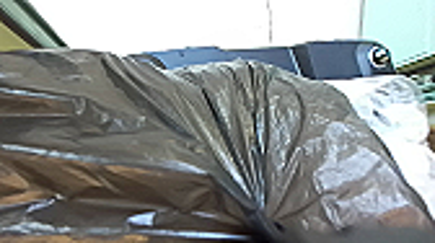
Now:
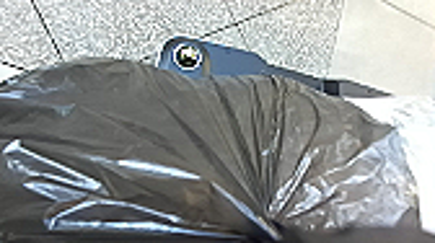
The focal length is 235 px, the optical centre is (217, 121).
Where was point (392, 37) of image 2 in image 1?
out of view
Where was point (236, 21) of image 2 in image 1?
out of view
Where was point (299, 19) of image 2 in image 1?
out of view
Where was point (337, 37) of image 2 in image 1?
out of view
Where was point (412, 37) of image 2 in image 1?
out of view
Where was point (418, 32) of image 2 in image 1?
out of view
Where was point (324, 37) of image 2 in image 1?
out of view
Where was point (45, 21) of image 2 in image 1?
out of view
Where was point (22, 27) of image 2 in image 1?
out of view
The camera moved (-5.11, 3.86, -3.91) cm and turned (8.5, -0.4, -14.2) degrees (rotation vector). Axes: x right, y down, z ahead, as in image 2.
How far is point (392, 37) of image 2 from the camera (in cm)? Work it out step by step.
Same point in image 1: out of view, so can't triangulate
Estimated depth: about 103.7 cm
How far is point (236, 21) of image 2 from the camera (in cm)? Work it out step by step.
Same point in image 1: out of view, so can't triangulate
Estimated depth: about 86.7 cm
